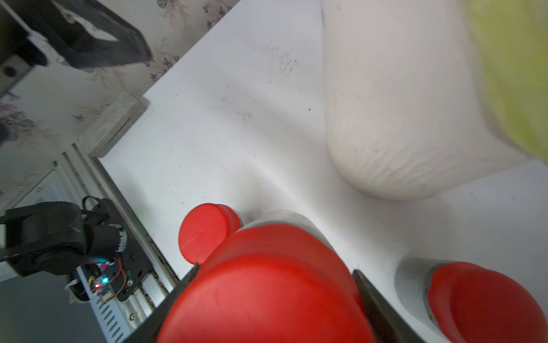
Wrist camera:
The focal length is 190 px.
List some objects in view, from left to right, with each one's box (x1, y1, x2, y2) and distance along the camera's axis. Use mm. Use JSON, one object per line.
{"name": "red bottle cap", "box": [179, 204, 241, 265], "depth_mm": 222}
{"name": "white plastic container", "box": [323, 0, 529, 200], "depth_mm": 131}

